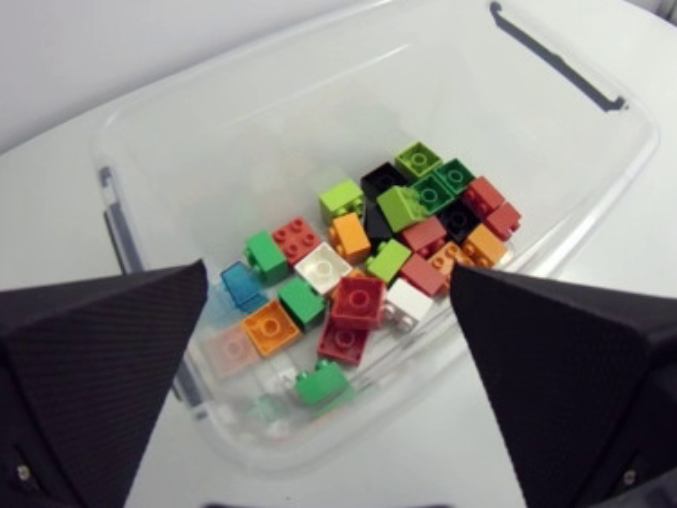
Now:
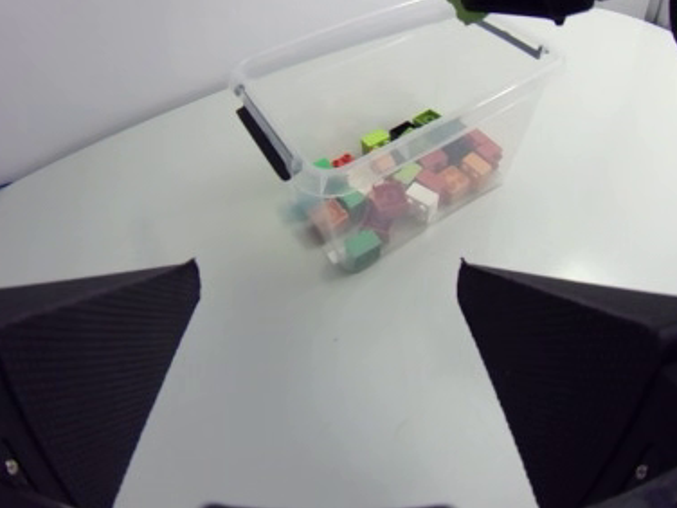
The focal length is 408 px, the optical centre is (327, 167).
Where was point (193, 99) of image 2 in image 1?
[98, 99]
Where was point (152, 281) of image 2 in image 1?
on the gripper
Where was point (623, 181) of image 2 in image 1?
[655, 241]
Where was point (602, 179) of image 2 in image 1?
[632, 239]
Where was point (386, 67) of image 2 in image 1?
[363, 86]
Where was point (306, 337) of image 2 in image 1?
[250, 485]
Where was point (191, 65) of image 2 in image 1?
[91, 56]
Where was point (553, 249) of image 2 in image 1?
hidden
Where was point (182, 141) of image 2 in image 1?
[80, 166]
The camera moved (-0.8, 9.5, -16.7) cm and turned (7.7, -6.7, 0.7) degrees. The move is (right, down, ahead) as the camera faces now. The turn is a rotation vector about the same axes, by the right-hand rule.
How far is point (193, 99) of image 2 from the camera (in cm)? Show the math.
In image 1: (98, 99)
Lens distortion: too large to triangulate
Depth ~ 66.4 cm
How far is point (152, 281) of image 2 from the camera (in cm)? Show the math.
In image 1: it moves with the camera, so can't triangulate
Depth ~ 7.8 cm
